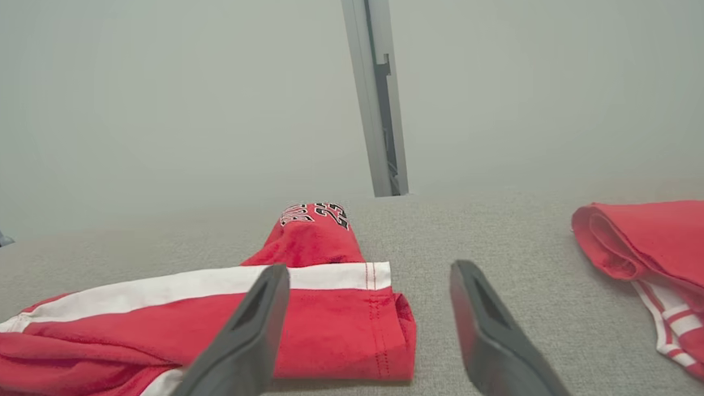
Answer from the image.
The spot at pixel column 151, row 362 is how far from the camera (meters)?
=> 0.223
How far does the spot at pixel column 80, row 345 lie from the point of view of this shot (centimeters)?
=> 23.1
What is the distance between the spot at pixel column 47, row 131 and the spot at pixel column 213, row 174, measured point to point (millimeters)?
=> 366
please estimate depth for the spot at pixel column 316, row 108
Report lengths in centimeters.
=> 75.2
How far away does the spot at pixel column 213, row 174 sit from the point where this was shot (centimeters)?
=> 84.1
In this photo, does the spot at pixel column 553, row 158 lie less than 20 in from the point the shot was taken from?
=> No.
